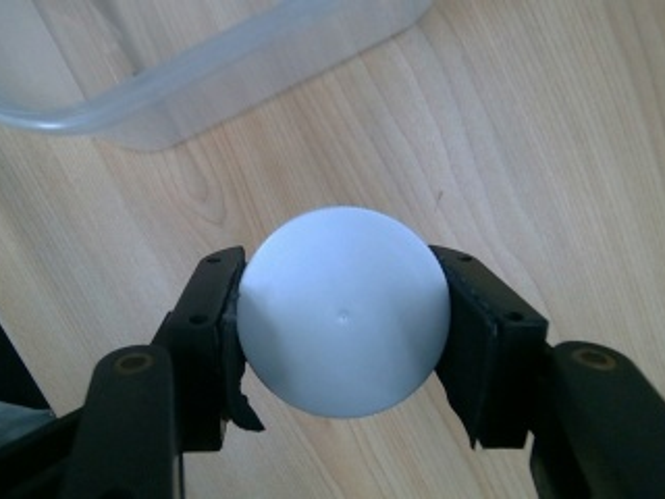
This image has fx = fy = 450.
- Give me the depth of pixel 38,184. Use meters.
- 0.201 meters
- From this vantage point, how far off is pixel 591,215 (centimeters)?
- 24.2 centimeters
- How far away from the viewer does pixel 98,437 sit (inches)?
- 2.0 inches
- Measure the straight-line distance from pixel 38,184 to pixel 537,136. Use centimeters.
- 24.3 centimeters
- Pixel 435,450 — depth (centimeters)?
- 24.5 centimeters
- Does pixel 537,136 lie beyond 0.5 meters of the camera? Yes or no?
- No
